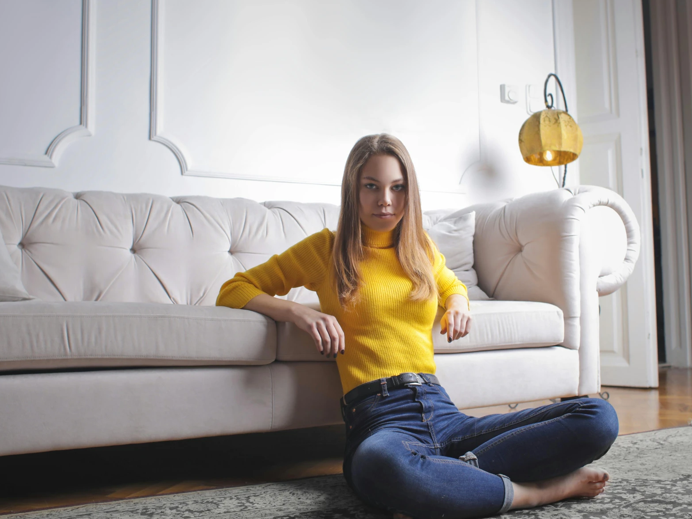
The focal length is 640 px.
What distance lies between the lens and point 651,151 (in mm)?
3975

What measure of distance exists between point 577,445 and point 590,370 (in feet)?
2.97

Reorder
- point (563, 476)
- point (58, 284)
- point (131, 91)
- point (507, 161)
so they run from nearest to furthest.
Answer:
point (563, 476) → point (58, 284) → point (131, 91) → point (507, 161)

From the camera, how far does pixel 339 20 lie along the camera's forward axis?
2681 millimetres

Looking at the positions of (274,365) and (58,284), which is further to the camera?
(58,284)

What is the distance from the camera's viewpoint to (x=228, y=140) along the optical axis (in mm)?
2426

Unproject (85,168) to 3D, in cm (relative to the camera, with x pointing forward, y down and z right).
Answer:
(221, -31, -88)

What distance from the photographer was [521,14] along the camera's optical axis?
318 centimetres

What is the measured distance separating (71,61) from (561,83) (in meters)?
2.30

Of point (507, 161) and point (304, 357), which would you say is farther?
point (507, 161)

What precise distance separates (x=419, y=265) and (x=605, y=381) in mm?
2128

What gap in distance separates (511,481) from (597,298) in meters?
1.05

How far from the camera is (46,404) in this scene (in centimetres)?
120

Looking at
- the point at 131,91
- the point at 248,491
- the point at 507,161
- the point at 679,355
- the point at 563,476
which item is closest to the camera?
the point at 563,476

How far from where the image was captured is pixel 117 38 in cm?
227

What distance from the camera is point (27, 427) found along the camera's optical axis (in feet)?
3.90

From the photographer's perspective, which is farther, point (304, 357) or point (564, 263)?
point (564, 263)

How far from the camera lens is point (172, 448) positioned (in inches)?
70.4

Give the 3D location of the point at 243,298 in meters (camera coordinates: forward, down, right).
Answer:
(1.36, 0.08, -0.21)

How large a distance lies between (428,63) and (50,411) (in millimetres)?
2233

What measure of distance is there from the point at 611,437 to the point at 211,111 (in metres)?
1.86

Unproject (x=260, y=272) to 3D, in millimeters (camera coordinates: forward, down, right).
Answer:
(1395, 28, -184)

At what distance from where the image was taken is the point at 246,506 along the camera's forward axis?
1121mm
